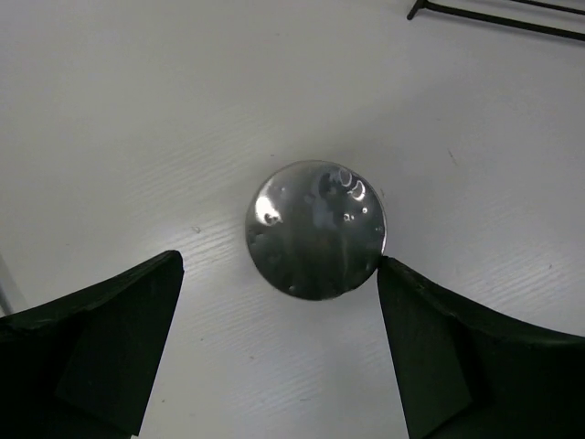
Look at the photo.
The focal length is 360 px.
Of the point at (108,405) and the point at (299,126), which lies nearer to the camera?
point at (108,405)
Can you tell how far the point at (521,314) is from the camera? Answer in centimeters. Round it.
30
Distance from camera: which is greater, the point at (105,396) or the point at (305,351)?
point at (305,351)
